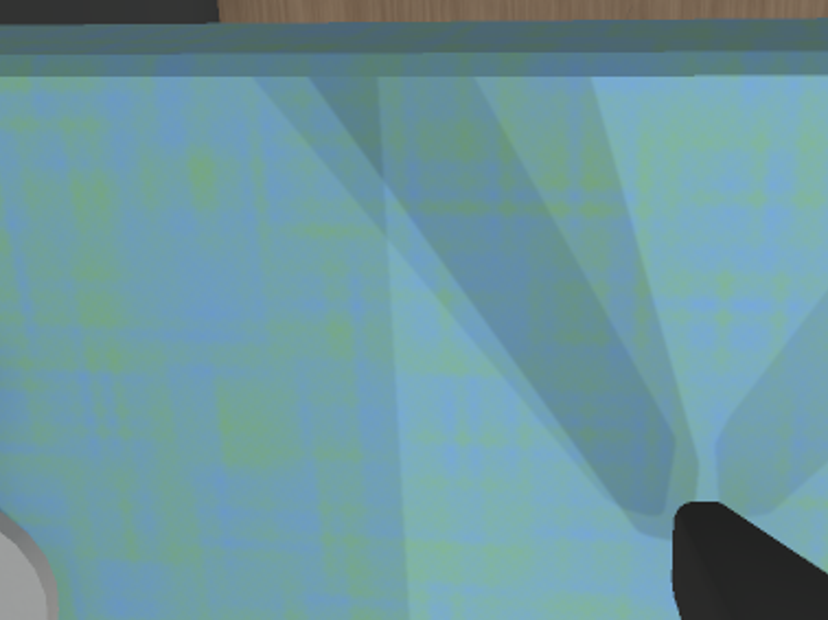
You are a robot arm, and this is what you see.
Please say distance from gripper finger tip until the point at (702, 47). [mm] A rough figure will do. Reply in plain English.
That's about 67 mm.
